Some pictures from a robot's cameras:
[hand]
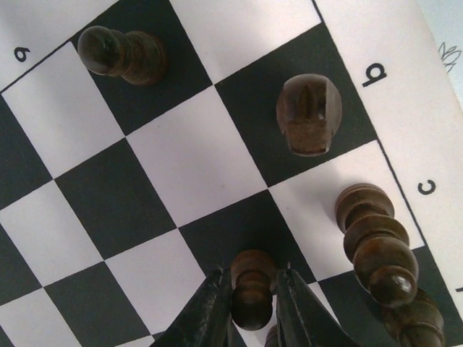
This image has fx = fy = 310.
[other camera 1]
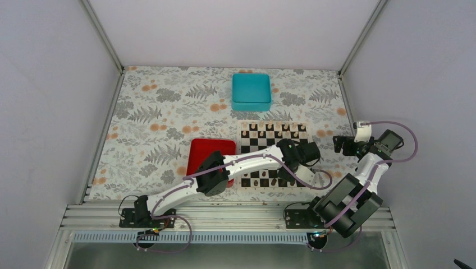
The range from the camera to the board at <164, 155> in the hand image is 10.7 centimetres.
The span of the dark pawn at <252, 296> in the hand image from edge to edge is 1.1 centimetres.
